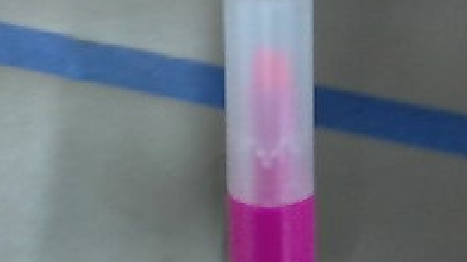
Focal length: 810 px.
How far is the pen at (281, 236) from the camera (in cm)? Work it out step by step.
True size: about 1.4 cm
Opposite edges: (232, 237), (313, 236)
Size in pixels = sqrt((313 - 232)^2 + (237 - 236)^2) = 81 px
Depth = focal length * true size / size in pixels = 810 * 1.4 / 81 = 14.0 cm
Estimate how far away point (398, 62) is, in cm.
19.5
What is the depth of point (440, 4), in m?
0.19
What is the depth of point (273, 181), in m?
0.14
